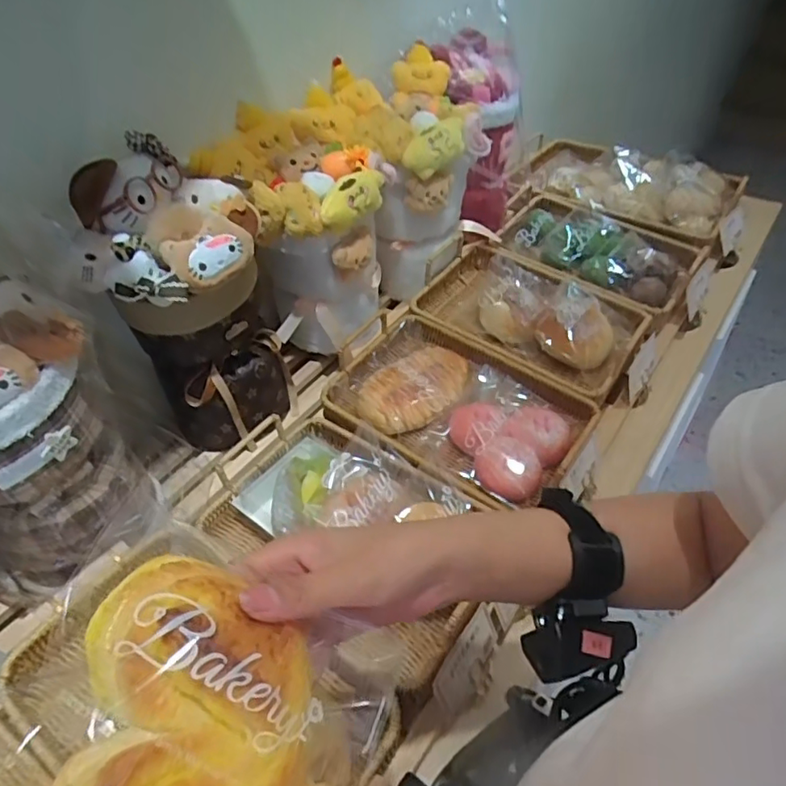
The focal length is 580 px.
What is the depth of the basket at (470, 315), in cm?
82.4
